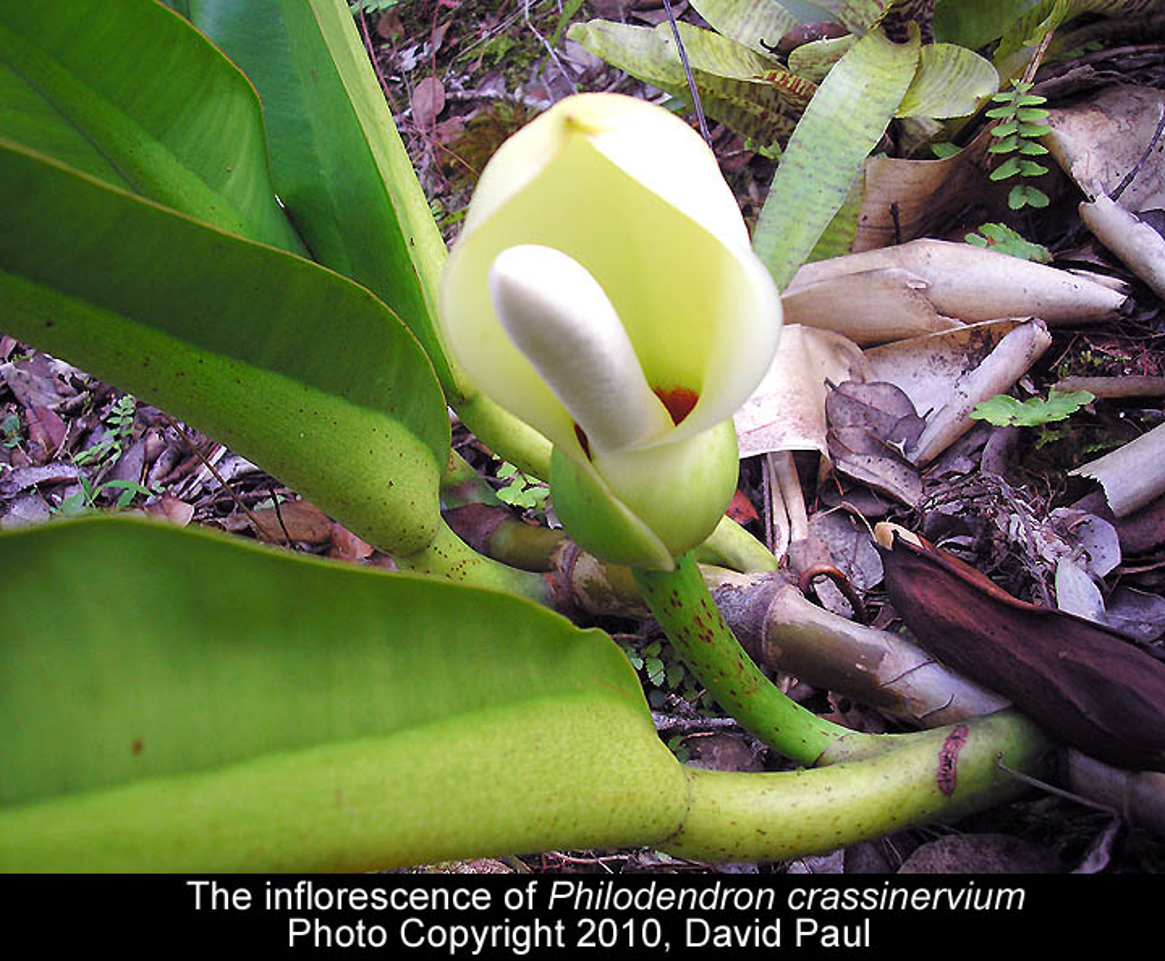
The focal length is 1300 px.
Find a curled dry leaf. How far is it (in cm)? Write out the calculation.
Position in the image: (978, 282)
Endpoints: (796, 272), (1123, 301)
Size in pixels = √((1123 − 796)² + (301 − 272)²) = 328 px
Real size ≈ 11.8 cm
Distance from the camera = focal length × real size / size in pixels = 1300 × 11.8 / 328 = 46.8 cm
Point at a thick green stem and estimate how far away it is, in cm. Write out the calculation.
Position in the image: (855, 795)
Endpoints: (664, 843), (1046, 746)
Size in pixels = √((1046 − 664)² + (843 − 746)²) = 394 px
Real size ≈ 10.6 cm
Distance from the camera = focal length × real size / size in pixels = 1300 × 10.6 / 394 = 35.0 cm
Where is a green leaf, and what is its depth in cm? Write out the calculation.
Position in the image: (830, 148)
Endpoints: (769, 267), (915, 34)
Size in pixels = √((915 − 769)² + (267 − 34)²) = 275 px
Real size ≈ 9.1 cm
Distance from the camera = focal length × real size / size in pixels = 1300 × 9.1 / 275 = 43.0 cm
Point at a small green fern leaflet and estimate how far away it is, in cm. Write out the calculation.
Position in the image: (1020, 141)
Endpoints: (1015, 81), (1025, 206)
Size in pixels = √((1025 − 1015)² + (206 − 81)²) = 125 px
Real size ≈ 4.6 cm
Distance from the camera = focal length × real size / size in pixels = 1300 × 4.6 / 125 = 47.8 cm
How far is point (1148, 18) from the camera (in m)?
0.502
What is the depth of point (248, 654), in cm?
25.6
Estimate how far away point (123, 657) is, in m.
0.249
